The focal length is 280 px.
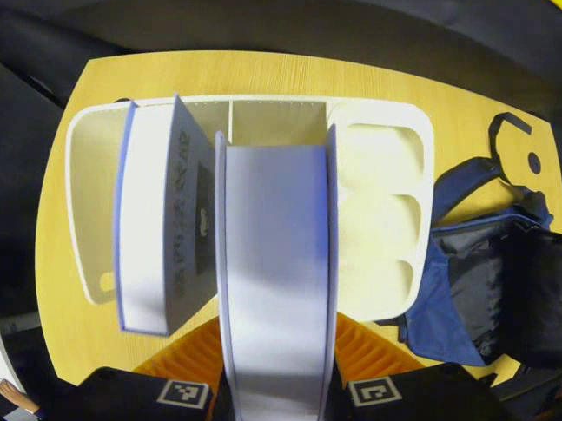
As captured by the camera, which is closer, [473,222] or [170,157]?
[170,157]

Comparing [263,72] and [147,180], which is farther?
[263,72]

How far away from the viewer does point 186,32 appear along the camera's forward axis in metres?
0.342

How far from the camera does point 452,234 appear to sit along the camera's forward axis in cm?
31.9

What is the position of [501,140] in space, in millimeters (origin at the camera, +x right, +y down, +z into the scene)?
(454, -155, 413)

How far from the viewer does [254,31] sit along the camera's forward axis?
0.341 metres

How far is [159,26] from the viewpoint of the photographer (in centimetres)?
31.8

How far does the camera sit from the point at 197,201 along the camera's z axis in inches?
7.74

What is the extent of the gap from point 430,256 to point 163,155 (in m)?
0.365

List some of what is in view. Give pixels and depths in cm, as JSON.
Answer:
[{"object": "black strap", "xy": [496, 133], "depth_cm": 41.4}, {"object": "white bookshelf", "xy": [380, 220], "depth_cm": 23.3}, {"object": "white-edged book", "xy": [277, 297], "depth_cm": 9.2}, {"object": "wooden table", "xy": [259, 67], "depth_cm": 40.5}]

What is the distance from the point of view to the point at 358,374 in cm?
7.9

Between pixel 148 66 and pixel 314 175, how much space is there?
0.475 m

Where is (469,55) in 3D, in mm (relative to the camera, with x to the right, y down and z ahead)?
(307, -278, 296)

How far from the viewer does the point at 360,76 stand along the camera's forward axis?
0.415 m

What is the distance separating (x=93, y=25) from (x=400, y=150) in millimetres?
524

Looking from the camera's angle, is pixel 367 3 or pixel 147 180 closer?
pixel 147 180

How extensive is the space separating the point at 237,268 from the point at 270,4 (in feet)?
1.246

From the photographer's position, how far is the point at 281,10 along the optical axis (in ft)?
0.930
